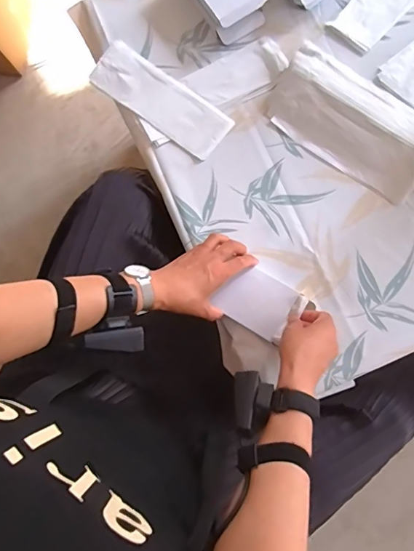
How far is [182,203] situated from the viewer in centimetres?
70.0

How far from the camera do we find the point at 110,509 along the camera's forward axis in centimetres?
30.9

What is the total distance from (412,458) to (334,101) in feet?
2.892

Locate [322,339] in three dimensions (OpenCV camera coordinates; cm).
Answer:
(14.8, 8.1, 53.4)

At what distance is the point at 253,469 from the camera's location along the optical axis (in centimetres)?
43.3

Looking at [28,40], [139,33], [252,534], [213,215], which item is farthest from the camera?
[28,40]

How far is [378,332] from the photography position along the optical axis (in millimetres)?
622

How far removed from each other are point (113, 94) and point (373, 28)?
46.4 centimetres

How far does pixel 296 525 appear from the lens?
1.263ft

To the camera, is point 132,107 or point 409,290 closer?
point 409,290

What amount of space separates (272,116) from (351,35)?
20.1 centimetres

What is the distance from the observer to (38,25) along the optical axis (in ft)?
4.637

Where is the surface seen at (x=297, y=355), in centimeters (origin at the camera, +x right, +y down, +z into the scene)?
(10.8, 9.5, 50.4)

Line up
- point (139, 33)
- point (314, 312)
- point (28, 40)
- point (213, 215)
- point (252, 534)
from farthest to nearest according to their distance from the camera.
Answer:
point (28, 40) > point (139, 33) > point (213, 215) > point (314, 312) > point (252, 534)

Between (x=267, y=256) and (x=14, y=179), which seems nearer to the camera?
(x=267, y=256)

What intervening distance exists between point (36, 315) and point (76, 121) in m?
1.009

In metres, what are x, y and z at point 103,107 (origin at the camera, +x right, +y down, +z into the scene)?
(-0.301, -0.496, 1.278)

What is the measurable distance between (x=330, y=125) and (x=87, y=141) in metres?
0.822

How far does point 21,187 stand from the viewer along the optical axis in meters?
1.279

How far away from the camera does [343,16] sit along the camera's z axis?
718mm

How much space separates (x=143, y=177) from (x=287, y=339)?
370 millimetres

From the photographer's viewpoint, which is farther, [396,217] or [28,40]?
[28,40]

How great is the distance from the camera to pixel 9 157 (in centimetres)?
130.9
